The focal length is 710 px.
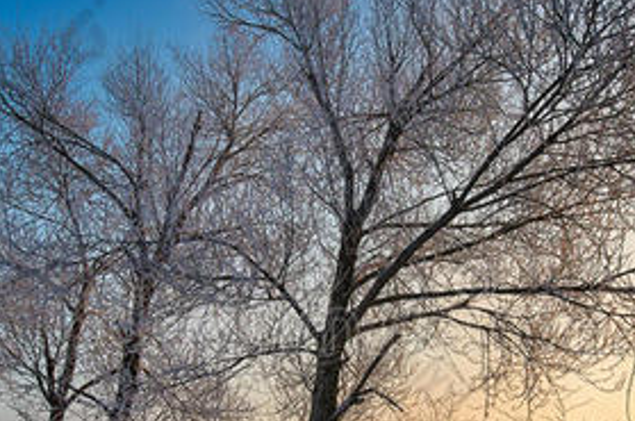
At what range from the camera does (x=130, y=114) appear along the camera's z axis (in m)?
9.92

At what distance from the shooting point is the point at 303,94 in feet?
25.3

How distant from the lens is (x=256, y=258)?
6.99m

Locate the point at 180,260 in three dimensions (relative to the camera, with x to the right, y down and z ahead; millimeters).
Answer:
(-1329, 506, 7019)

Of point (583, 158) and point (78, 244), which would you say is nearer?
point (583, 158)

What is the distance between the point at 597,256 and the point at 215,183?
178 inches

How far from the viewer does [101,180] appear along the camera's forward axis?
354 inches

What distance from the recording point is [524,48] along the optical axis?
6.03 m

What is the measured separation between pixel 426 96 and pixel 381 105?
0.74m

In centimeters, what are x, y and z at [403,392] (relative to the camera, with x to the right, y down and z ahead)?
(97, 203, 765)

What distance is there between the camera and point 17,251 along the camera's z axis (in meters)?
7.54

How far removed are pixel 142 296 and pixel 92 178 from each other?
2.13 m

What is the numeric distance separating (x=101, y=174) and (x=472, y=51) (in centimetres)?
499

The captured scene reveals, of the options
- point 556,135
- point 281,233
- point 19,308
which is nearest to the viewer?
point 556,135

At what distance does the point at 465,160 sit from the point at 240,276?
2.51m

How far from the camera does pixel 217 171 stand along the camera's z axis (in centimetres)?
935

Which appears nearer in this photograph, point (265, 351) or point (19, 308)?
point (265, 351)

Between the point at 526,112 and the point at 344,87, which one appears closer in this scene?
the point at 526,112

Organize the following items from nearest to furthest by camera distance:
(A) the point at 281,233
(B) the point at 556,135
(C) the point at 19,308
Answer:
(B) the point at 556,135 → (A) the point at 281,233 → (C) the point at 19,308

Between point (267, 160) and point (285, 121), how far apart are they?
1097 millimetres

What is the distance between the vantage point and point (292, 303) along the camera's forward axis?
706cm

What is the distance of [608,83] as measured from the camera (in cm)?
551

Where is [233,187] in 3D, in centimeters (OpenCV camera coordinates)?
(-95, -24, 826)
